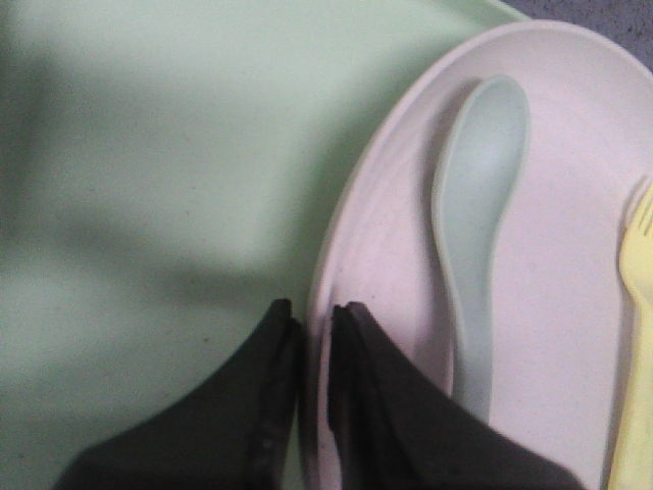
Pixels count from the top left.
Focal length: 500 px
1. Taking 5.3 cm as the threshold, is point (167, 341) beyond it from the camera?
Yes
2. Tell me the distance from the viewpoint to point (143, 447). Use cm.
6.3
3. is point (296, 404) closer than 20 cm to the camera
Yes
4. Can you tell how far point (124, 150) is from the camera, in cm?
12.1
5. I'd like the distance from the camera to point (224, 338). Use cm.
12.9
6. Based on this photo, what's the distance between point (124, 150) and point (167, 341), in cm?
4.7
